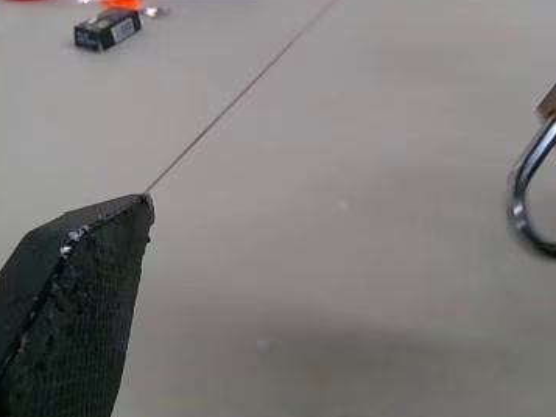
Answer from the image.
Prompt: How much farther from the camera is the spot at (119,280) than the spot at (8,385), in inches? Number only.
Response: 1.1

Prompt: Please tell me the depth of the spot at (179,123) as seen from the camera. Give it in inches. Number only.
Response: 13.5

Prompt: Determine whether the spot at (304,81) is positioned at a distance of less than 30 inches from the camera. Return a boolean.
Response: true

Prompt: Is the spot at (221,161) nearer the camera than the spot at (106,66), or is it the reverse?
Response: spot at (221,161)

Prompt: Please report the distance between the lens and the spot at (133,209). Give it in inches. Number only.
Response: 3.7

Prompt: how far between the spot at (304,81) and the spot at (179,123)
Give it in inches. Number only.
Response: 3.3

Prompt: Estimate the true distance between the spot at (119,280) and the spot at (8,385). Give it in inches. Number only.
Response: 1.1

Prompt: Taking depth into account, what's the distance between the spot at (133,209) and the spot at (106,66), in inches? Number only.
Response: 13.3

